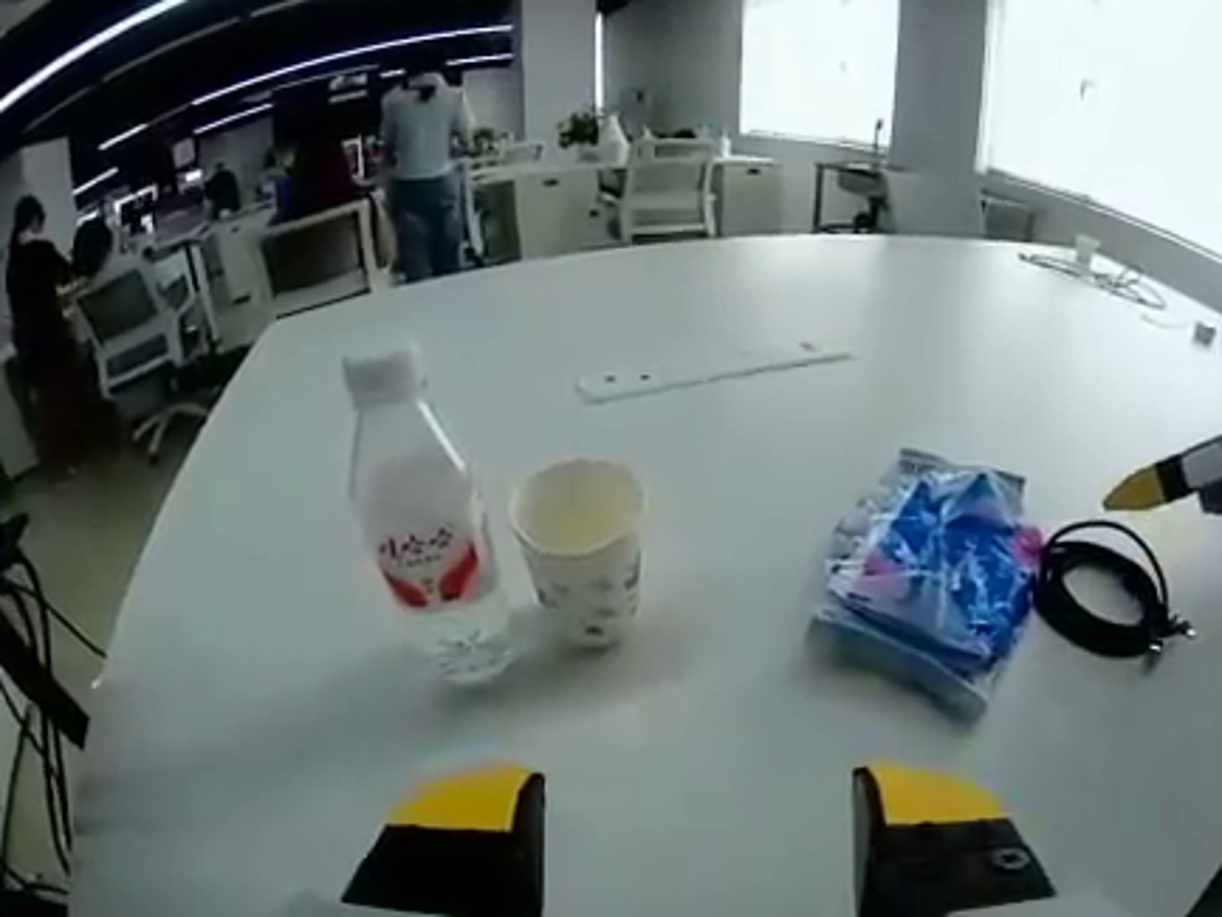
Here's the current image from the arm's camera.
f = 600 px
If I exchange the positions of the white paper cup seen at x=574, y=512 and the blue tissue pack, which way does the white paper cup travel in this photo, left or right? right
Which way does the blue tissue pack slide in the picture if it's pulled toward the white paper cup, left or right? left
